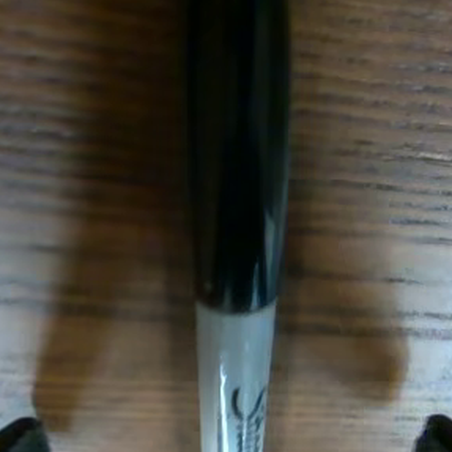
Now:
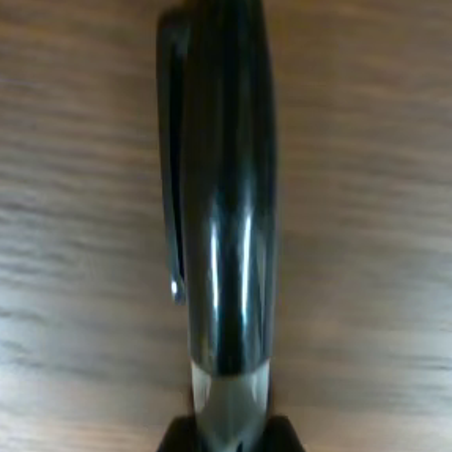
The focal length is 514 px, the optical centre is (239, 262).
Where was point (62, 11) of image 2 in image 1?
out of view
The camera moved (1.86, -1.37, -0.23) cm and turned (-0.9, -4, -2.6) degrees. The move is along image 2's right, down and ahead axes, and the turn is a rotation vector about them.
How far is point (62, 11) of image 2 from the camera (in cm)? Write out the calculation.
Match in image 1: out of view, so can't triangulate
Depth by eye ≈ 6.5 cm
